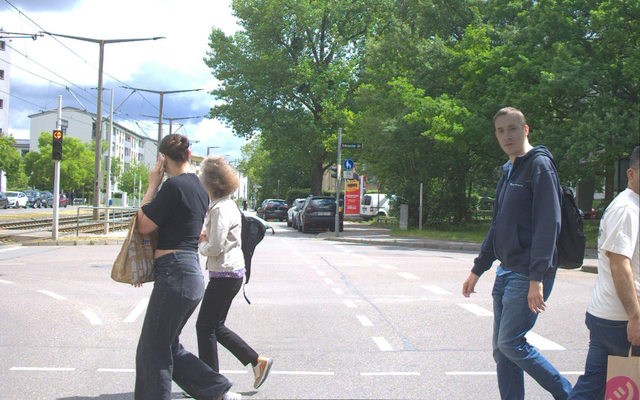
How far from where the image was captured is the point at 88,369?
9.34m

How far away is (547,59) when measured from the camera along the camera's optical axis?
4056 centimetres

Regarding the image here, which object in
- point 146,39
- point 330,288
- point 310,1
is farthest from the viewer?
point 310,1

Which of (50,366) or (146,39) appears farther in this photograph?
(146,39)

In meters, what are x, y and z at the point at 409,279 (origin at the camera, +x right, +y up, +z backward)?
(1.56, -1.41, -19.35)

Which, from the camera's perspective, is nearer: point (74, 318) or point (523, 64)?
point (74, 318)

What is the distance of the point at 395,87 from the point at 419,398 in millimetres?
44751

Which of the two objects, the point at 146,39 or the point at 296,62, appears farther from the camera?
the point at 296,62

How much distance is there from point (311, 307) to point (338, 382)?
566cm

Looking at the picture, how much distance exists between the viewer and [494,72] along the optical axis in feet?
141

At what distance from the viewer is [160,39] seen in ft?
199

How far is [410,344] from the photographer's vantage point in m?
11.1

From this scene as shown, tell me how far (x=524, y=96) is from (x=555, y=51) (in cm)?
482

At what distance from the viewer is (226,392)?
6.55 m

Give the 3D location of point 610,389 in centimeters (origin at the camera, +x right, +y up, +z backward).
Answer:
(135, -89, -528)

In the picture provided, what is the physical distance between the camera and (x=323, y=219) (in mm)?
50032

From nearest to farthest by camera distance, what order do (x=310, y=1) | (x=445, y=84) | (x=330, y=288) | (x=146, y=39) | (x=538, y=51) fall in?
(x=330, y=288) < (x=538, y=51) < (x=445, y=84) < (x=146, y=39) < (x=310, y=1)

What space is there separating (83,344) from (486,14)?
36.4 meters

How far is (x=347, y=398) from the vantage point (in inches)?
324

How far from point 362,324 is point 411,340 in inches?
54.9

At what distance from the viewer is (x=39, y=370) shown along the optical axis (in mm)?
9273

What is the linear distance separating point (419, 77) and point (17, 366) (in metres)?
42.3

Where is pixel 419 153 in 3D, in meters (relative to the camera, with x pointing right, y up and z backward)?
(4.51, 1.86, -50.68)
